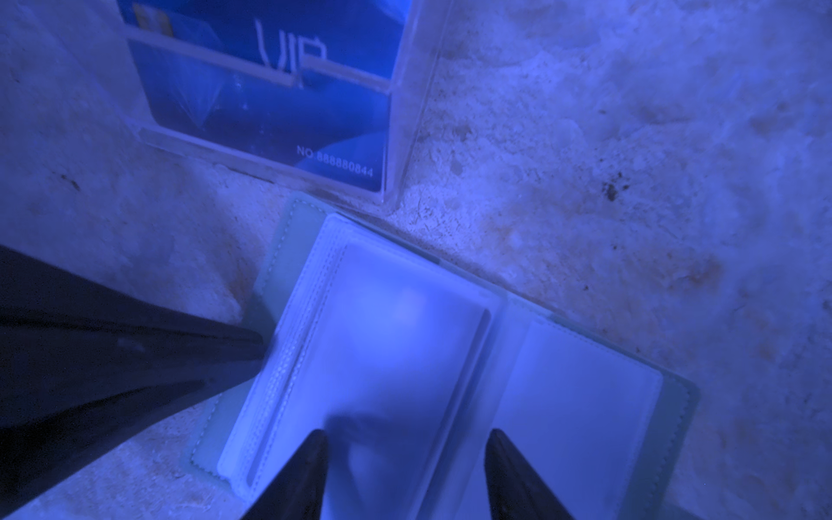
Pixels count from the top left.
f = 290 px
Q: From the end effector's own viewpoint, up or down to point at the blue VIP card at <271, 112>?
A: up
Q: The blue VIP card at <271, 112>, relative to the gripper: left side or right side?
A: left
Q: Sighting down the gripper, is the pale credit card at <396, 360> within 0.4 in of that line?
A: nope
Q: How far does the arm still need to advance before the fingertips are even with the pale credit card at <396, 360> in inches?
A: 0.6
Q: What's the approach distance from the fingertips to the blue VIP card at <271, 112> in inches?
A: 1.7
